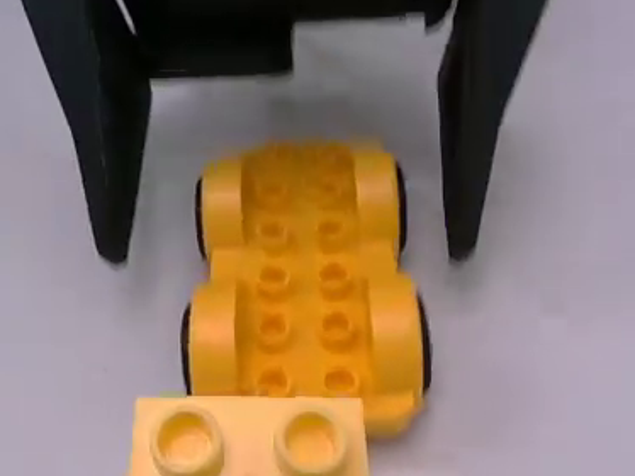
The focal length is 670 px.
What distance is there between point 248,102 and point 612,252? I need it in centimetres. About 14.1 cm apart.
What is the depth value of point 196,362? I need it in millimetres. It's about 159 mm away.
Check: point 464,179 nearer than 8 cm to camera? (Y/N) N
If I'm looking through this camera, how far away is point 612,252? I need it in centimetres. Maybe 21.2 cm.
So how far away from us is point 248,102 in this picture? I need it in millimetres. Around 268 mm.
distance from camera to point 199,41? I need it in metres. I'd estimate 0.221 m.
